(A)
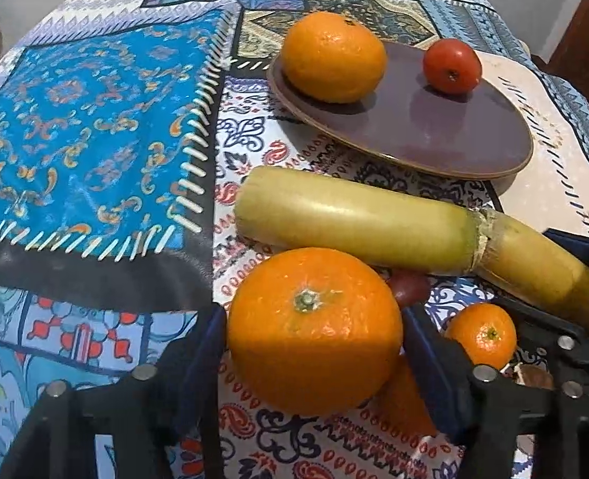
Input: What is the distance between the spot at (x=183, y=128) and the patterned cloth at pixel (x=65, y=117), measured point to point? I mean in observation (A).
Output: about 9.9 cm
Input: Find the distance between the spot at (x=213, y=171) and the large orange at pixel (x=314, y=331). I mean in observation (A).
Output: about 10.3 cm
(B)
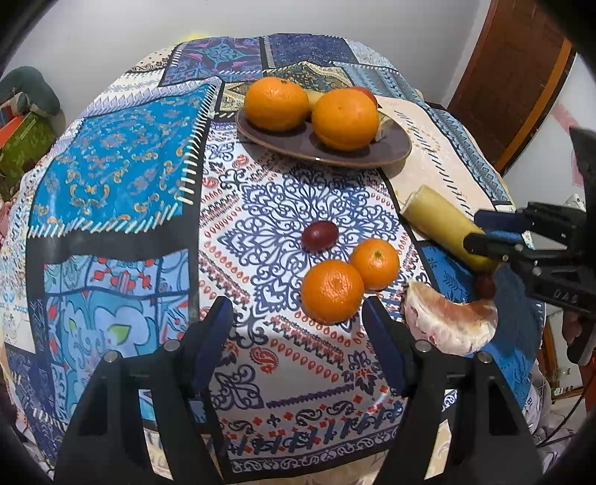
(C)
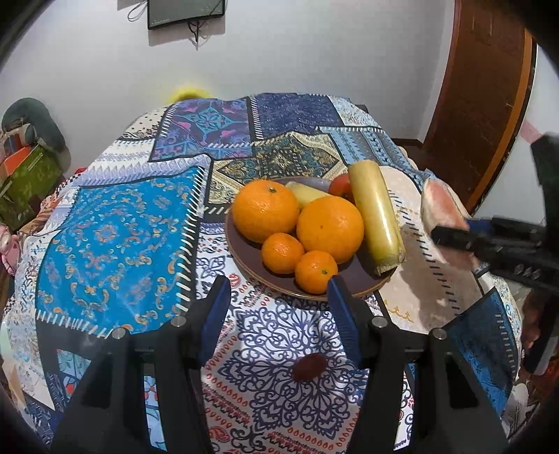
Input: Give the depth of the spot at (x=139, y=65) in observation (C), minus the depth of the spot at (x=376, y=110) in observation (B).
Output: 53.2 cm
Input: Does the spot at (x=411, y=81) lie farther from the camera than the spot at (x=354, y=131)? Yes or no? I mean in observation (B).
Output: yes
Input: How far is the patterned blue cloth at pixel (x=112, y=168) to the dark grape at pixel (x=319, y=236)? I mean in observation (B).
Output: about 22.0 cm
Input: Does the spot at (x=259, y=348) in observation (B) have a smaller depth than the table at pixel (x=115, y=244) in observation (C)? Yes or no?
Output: yes
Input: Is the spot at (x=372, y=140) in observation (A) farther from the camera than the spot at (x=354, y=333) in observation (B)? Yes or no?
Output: yes
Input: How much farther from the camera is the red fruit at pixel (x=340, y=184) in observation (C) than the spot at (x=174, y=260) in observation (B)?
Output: 10.2 cm
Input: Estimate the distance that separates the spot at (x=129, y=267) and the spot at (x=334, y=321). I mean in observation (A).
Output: about 10.3 cm
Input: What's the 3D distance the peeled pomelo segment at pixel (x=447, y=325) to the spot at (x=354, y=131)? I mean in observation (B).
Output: about 16.6 cm
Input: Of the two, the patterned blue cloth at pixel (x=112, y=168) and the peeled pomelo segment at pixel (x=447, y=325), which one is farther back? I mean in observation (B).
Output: the patterned blue cloth
